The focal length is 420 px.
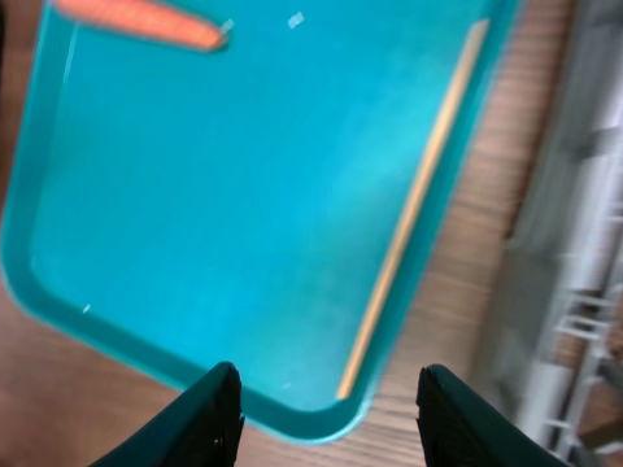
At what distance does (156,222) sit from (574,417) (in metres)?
0.288

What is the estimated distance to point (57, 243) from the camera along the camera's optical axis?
0.331 meters

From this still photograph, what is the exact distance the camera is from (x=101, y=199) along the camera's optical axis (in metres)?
0.315

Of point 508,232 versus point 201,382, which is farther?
point 508,232

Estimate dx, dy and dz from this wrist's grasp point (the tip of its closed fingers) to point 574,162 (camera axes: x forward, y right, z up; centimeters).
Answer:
(7.8, 10.8, 6.4)

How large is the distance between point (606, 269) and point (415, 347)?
11.4 cm

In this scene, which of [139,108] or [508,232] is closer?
[508,232]

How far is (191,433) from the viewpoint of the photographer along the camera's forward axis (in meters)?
0.065

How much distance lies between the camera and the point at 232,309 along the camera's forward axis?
293 millimetres

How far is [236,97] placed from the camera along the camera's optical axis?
27.6cm

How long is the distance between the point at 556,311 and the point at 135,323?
28.0 centimetres

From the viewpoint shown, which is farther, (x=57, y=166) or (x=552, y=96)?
(x=57, y=166)

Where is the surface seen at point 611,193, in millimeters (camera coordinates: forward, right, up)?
(136, 101, 13)

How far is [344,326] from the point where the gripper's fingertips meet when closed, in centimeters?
17.8

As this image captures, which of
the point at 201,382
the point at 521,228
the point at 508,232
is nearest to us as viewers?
the point at 201,382

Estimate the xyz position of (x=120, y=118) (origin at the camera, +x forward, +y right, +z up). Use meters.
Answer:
(0.303, -0.136, 0.082)

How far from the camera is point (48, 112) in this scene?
0.316 meters

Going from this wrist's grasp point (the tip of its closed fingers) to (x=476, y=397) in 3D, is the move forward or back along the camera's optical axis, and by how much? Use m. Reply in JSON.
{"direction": "back", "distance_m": 0.021}

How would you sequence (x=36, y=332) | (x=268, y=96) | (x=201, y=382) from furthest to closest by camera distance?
(x=36, y=332) → (x=268, y=96) → (x=201, y=382)

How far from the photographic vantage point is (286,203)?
0.274 metres

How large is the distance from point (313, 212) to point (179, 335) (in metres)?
0.135

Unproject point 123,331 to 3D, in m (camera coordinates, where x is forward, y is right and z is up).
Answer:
(0.321, -0.140, -0.073)

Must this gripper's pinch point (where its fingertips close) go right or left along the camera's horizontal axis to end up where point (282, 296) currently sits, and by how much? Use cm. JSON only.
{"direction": "left", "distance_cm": 2.3}

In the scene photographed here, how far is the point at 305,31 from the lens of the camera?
25.8 cm

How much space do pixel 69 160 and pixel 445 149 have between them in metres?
0.270

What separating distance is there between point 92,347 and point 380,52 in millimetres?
302

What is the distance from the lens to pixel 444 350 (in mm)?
256
